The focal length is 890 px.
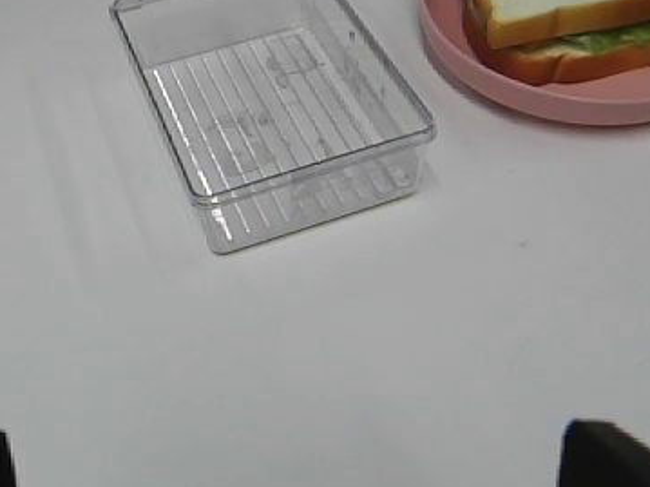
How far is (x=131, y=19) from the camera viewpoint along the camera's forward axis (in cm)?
55.5

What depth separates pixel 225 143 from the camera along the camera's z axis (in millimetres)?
531

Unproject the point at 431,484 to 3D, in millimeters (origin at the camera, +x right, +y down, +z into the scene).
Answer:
(45, 103, 383)

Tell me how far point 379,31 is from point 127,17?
0.17m

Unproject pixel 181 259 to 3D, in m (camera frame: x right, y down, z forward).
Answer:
(-0.076, 0.009, 0.472)

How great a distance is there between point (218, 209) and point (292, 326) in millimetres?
70

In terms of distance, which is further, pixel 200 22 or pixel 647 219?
pixel 200 22

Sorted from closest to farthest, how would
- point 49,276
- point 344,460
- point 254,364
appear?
point 344,460 → point 254,364 → point 49,276

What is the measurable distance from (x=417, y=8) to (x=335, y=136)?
0.14 metres

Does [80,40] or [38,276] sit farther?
[80,40]

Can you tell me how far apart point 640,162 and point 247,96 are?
9.22 inches

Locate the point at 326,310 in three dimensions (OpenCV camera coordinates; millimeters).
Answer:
(1, 34, 447)

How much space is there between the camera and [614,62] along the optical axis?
1.791 ft

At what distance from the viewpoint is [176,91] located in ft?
1.85

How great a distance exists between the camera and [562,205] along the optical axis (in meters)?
0.49

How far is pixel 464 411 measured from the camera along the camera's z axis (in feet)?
1.33

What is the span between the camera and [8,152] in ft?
1.74

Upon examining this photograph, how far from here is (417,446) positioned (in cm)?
39.5

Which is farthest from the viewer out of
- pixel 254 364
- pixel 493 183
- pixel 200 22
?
pixel 200 22

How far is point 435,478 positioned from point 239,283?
0.14 metres

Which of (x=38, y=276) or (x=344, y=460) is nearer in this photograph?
(x=344, y=460)

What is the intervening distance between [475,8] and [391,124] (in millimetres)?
106

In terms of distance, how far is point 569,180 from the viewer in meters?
0.50
